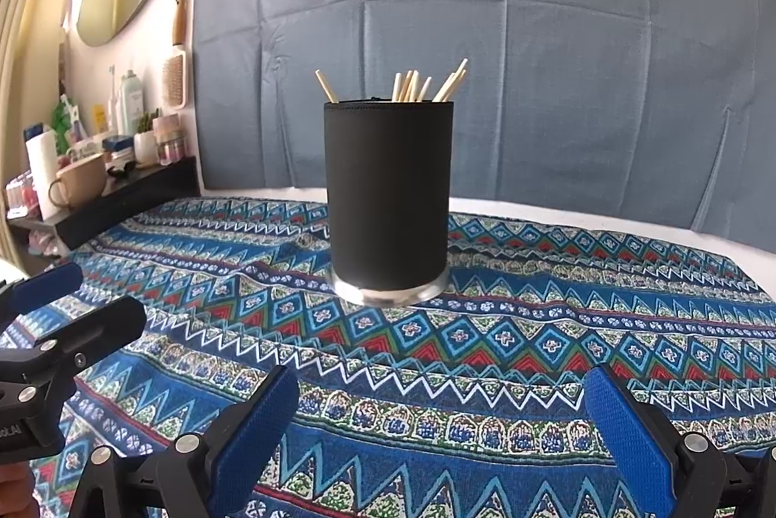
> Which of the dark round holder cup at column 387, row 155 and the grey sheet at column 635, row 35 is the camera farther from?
The grey sheet.
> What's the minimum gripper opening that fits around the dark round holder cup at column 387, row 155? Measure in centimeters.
10.0cm.
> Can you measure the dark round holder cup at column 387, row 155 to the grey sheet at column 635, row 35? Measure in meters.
0.419m.
